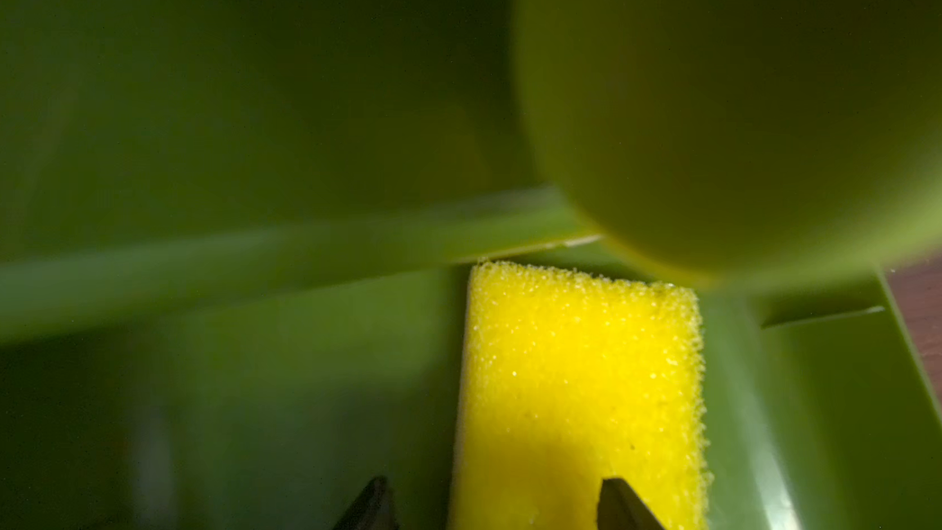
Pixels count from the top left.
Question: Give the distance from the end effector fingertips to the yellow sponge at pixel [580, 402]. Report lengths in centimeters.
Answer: 2.8

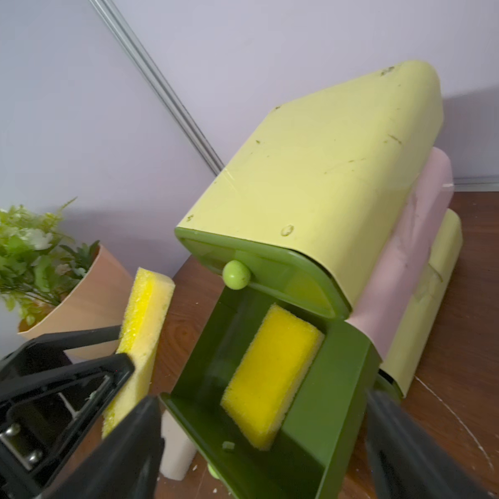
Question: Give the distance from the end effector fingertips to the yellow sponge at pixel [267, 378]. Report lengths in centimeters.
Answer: 23.7

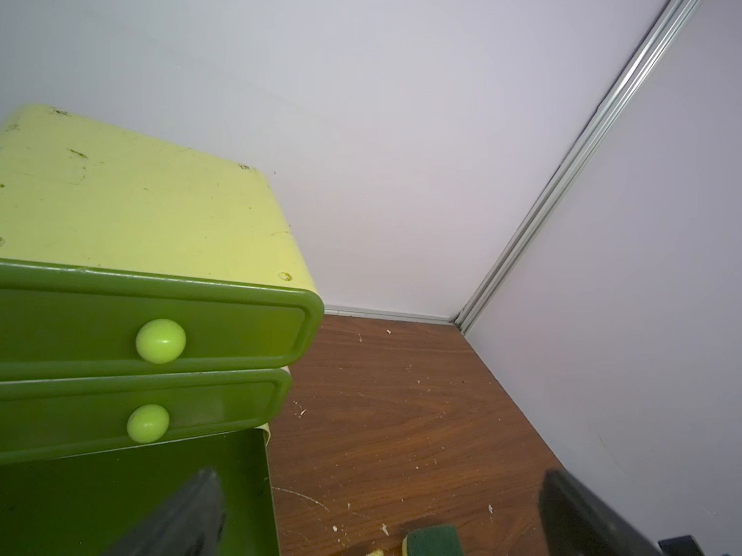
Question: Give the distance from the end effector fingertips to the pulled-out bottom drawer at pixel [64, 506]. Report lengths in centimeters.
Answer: 29.4

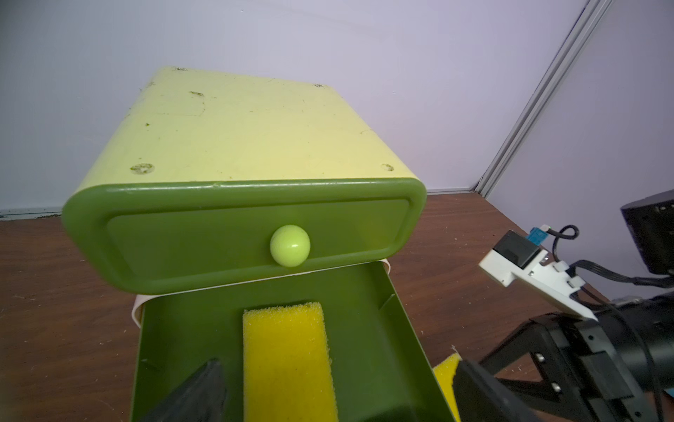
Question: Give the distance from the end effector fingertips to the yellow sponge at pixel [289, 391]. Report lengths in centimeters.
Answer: 9.9

